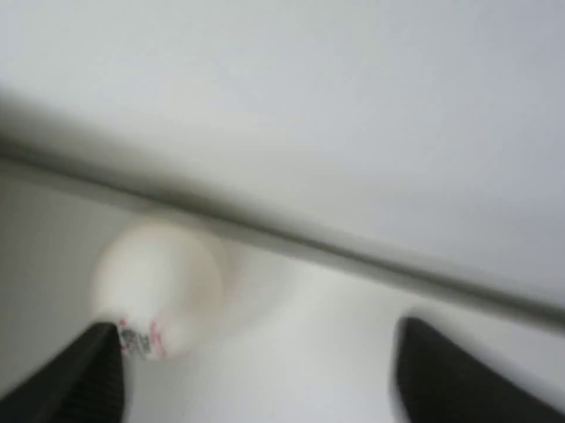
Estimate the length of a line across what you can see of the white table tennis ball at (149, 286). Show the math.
True size ~ 3.7 cm
Opposite edges: (92, 286), (222, 286)
Size in pixels = 222 - 92 = 130 px
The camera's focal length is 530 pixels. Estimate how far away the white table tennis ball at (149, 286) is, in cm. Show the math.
Distance from the camera = focal length * true size / size in pixels = 530 * 3.7 / 130 = 15.1 cm
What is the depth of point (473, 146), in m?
0.073
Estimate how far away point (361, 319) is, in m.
0.167
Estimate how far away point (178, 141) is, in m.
0.109
